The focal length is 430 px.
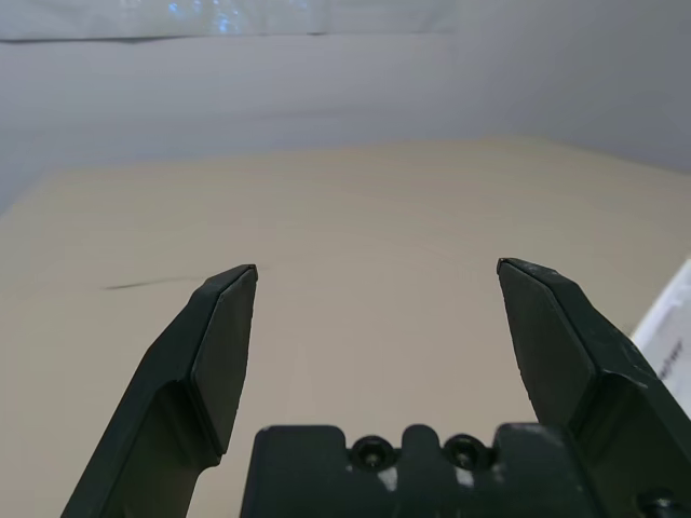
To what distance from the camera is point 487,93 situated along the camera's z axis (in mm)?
1159

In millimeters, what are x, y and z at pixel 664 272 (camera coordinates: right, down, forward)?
(346, 13, 458)

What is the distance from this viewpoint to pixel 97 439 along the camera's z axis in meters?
0.267

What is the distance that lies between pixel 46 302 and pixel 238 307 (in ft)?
1.347

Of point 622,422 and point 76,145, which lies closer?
point 622,422

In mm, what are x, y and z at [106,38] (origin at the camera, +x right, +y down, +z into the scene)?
(-513, -479, 912)

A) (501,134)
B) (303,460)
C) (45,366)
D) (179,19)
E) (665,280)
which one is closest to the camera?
(303,460)

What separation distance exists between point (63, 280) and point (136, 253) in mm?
87

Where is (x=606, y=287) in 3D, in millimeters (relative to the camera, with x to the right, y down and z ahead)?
(266, 28, 431)

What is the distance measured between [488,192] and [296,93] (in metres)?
0.565

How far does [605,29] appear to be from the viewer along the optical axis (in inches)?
45.21

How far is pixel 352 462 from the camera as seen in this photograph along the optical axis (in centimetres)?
6.1

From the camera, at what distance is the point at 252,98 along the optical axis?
1029 millimetres

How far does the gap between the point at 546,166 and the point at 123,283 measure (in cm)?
82.8

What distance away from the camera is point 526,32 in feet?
3.635

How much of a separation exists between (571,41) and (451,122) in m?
0.384

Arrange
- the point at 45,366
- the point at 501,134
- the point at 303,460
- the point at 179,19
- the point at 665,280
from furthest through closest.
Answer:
the point at 501,134, the point at 179,19, the point at 665,280, the point at 45,366, the point at 303,460

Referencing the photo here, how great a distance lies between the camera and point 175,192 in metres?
0.763

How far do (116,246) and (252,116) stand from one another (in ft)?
1.990

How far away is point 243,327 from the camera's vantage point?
115 millimetres

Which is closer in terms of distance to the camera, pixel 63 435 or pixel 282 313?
pixel 63 435

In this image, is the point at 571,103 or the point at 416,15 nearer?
the point at 416,15

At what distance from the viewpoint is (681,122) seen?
1.325 m
